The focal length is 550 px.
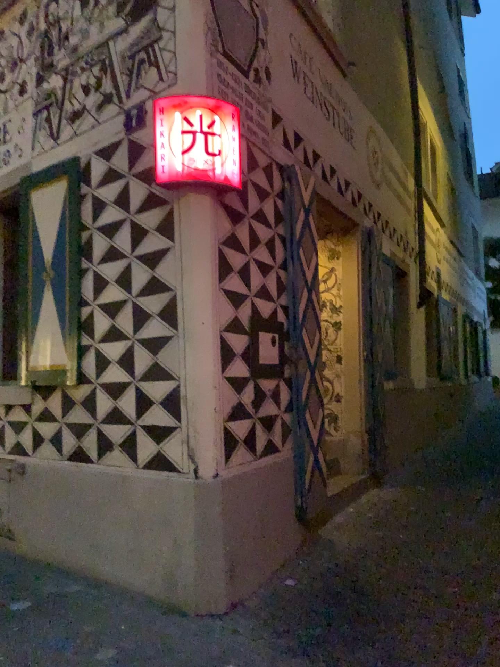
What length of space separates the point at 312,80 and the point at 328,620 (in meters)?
4.29

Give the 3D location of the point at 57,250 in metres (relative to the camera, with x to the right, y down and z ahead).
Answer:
(-1.41, -0.56, 4.05)

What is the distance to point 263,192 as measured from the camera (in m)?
3.87

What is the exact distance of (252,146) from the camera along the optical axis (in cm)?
378

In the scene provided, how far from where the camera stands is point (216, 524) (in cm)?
308

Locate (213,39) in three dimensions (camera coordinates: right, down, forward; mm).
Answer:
(-220, -1782, 3424)

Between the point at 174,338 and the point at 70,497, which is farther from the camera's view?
the point at 70,497

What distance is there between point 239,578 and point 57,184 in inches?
118

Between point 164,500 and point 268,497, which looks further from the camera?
point 268,497

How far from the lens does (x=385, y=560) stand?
12.2 feet

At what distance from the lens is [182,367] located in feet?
10.5

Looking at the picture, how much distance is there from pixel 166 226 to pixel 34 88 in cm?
204

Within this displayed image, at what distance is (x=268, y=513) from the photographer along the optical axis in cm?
361

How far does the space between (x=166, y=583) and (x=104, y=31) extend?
3661mm

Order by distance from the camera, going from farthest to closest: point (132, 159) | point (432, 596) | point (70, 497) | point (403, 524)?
point (403, 524), point (70, 497), point (132, 159), point (432, 596)

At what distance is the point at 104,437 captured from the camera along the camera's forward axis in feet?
12.0

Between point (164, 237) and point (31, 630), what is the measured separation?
2.27 meters

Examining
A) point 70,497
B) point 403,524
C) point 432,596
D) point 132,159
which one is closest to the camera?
point 432,596

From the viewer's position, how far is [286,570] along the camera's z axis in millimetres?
3580

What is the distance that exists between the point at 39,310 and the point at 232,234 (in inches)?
62.7

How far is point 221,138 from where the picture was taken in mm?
3320

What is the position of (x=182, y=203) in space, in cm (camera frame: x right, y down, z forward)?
(-40, -73, 327)

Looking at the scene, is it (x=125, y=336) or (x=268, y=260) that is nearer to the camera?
(x=125, y=336)
